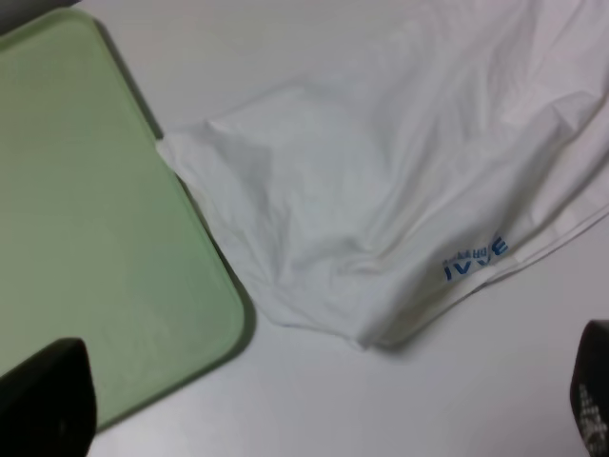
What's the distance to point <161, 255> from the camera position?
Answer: Estimated at 0.474 metres.
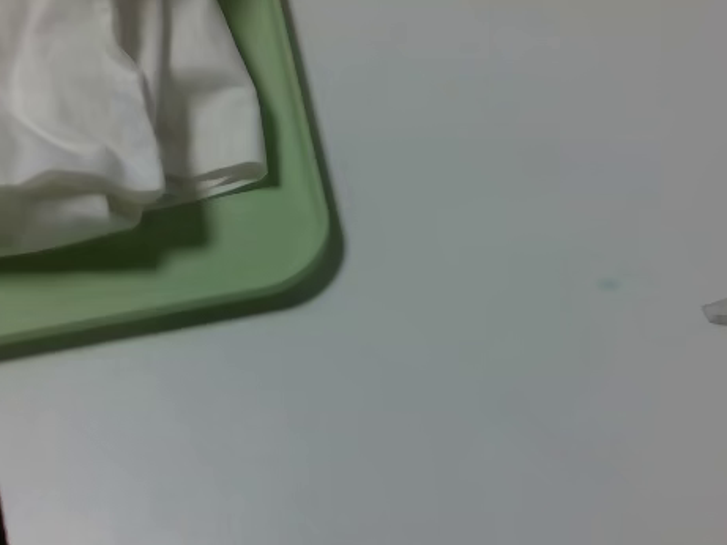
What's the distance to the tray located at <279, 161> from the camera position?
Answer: Estimated at 0.447 metres.
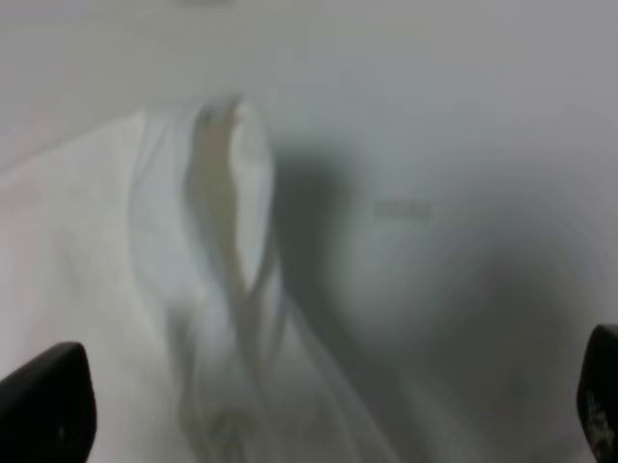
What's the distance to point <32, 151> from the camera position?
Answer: Estimated at 0.266 metres.
